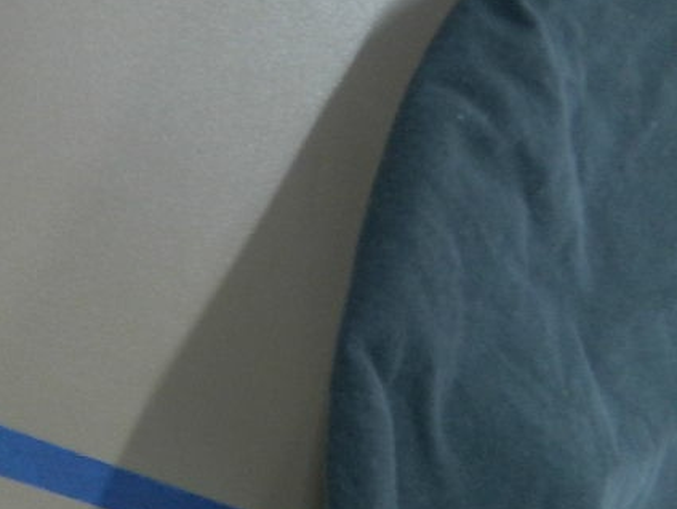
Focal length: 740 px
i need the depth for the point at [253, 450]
The camera sees the point at [253, 450] at a depth of 18.5 cm.
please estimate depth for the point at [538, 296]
The range from the camera to the point at [538, 296] is 21.7 cm.
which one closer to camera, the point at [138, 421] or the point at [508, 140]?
The point at [138, 421] and the point at [508, 140] differ in depth, and the closer of them is the point at [138, 421].
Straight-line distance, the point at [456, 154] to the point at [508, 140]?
Straight-line distance, the point at [456, 154] to the point at [508, 140]: 1.6 cm.
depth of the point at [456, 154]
Relative to the camera, the point at [456, 154] sits at a depth of 19.3 cm.
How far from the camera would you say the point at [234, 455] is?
Measured from the camera, the point at [234, 455] is 18.2 cm away.
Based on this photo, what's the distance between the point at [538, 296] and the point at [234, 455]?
The Euclidean distance from the point at [538, 296] to the point at [234, 455] measures 9.8 cm.
